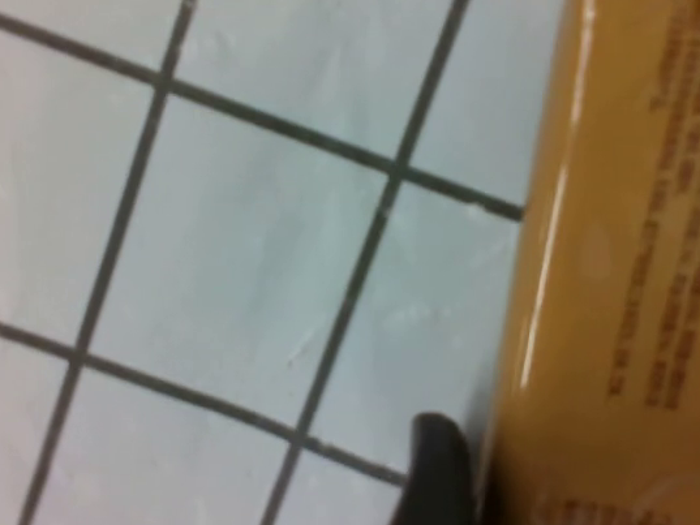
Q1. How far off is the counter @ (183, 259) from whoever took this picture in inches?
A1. The camera is 5.3 inches from the counter @ (183, 259).

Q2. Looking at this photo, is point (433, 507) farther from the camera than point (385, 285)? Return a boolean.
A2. False

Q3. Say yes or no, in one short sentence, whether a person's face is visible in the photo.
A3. No, there is no person's face in the photo.

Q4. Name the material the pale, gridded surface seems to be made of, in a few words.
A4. Glazed ceramic tile

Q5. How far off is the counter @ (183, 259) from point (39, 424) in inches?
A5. About 1.6 inches, straight-line.

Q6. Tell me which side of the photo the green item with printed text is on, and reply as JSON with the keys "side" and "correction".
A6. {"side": "right", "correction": "The item with printed text is orange-brown, not green."}

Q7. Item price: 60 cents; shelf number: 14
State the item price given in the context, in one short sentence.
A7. The item price is 60 cents.

